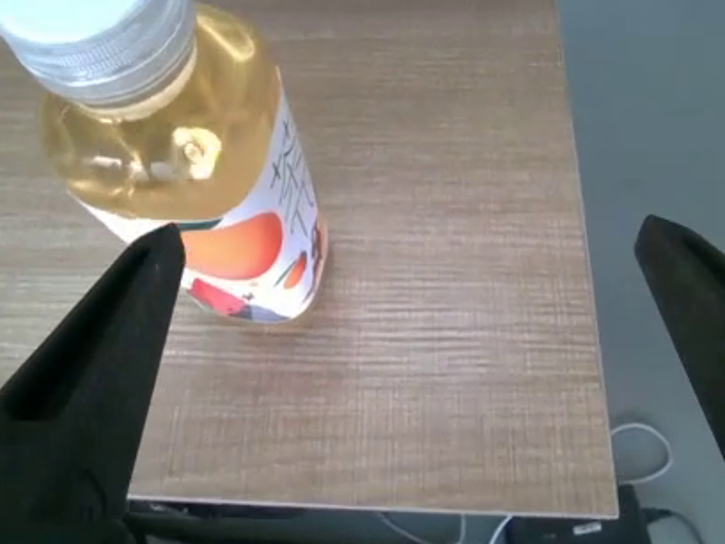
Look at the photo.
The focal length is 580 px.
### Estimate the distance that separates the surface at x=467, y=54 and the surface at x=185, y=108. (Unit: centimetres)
It's about 24.0 cm.

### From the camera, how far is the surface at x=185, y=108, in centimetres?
Approximately 13.5 cm.

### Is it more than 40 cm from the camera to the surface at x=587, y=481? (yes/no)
No

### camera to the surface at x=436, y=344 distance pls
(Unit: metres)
It's roughly 0.266 m from the lens.

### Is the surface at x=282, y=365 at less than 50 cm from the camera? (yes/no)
Yes

